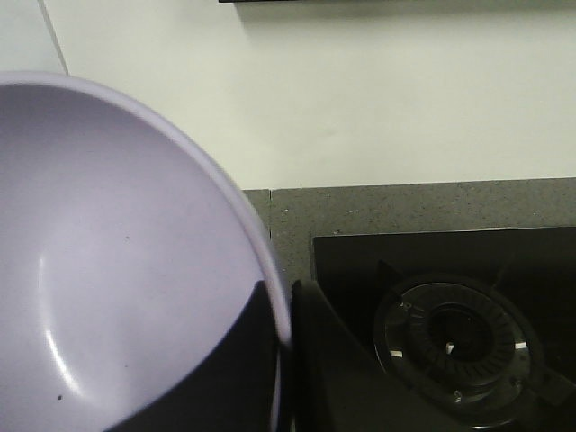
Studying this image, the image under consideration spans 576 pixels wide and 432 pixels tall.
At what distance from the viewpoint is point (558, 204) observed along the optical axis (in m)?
0.65

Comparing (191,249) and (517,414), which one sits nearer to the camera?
(191,249)

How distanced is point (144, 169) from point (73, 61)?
1.611 ft

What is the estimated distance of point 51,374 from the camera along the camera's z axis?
0.15m

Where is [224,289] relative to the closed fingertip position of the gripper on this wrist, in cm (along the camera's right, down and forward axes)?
(-2.1, -0.2, 2.5)

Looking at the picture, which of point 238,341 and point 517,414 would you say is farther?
point 517,414

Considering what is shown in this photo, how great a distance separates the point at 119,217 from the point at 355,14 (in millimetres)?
453

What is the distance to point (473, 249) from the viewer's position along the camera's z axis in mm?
583

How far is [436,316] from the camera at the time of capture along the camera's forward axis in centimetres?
49.1

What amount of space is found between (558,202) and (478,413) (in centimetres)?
36.2

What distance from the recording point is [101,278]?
158 millimetres

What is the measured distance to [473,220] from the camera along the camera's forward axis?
62.9 centimetres

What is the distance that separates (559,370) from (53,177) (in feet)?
1.66

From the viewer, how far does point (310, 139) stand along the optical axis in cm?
64.2

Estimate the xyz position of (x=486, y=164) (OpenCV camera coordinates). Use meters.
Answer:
(0.297, -0.061, 0.675)

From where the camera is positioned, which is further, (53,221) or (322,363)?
(53,221)

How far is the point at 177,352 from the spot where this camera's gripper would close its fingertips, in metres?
0.05

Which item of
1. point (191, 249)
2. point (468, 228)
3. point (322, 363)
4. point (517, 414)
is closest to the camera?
point (322, 363)

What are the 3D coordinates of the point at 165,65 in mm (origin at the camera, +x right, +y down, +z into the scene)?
(-155, -174, 558)

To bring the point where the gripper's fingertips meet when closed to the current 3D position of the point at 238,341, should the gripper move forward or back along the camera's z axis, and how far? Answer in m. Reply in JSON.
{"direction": "back", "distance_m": 0.036}

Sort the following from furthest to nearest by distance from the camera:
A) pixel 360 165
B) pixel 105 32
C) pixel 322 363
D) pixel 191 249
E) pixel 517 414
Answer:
pixel 360 165
pixel 105 32
pixel 517 414
pixel 191 249
pixel 322 363

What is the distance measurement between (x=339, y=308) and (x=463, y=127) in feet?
1.03

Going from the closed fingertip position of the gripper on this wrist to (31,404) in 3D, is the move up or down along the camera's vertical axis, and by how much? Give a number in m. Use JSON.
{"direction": "down", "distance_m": 0.036}

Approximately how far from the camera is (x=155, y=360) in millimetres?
151

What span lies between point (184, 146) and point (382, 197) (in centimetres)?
57.7

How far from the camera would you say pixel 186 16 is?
20.40 inches

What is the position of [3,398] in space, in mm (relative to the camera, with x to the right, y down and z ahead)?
(-94, 63, 146)
